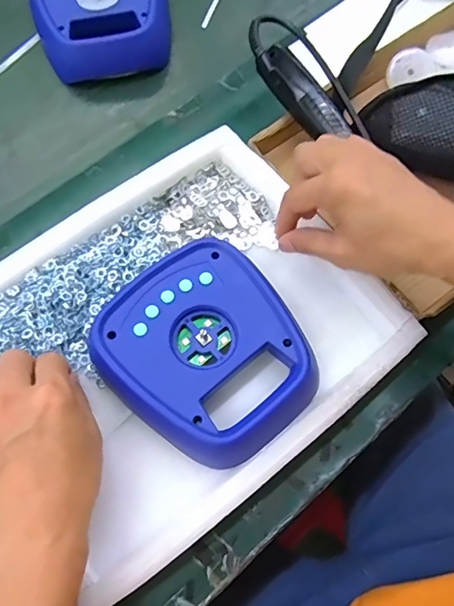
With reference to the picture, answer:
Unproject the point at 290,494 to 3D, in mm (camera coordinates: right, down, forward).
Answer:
(55, 165, 379)

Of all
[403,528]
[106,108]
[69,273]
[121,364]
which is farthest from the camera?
[106,108]

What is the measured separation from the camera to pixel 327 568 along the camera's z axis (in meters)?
0.510

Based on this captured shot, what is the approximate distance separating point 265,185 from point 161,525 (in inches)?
12.92

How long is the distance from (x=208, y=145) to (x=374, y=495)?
45.4 centimetres

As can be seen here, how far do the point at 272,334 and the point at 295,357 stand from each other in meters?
0.027

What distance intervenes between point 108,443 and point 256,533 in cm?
14.6

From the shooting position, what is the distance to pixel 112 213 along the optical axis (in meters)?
0.459

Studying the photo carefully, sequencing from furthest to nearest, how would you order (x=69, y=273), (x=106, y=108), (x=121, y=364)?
1. (x=106, y=108)
2. (x=69, y=273)
3. (x=121, y=364)

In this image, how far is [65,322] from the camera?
412 mm

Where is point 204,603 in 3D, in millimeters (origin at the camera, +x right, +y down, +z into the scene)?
(-18, 239, 342)

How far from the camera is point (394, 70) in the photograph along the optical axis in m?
0.551

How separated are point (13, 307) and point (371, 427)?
336 millimetres

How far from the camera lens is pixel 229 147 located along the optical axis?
485mm

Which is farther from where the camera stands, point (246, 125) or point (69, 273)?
point (246, 125)

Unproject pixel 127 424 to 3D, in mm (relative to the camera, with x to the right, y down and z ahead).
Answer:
(-87, 107, 391)

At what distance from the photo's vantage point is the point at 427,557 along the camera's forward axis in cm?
48.7

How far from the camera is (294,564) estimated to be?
541 mm

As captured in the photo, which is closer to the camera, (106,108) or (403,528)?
(403,528)

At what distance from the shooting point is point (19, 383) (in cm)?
32.2

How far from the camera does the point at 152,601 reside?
0.344 m

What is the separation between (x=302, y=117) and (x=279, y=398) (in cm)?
30.2

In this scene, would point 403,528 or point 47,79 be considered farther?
point 47,79
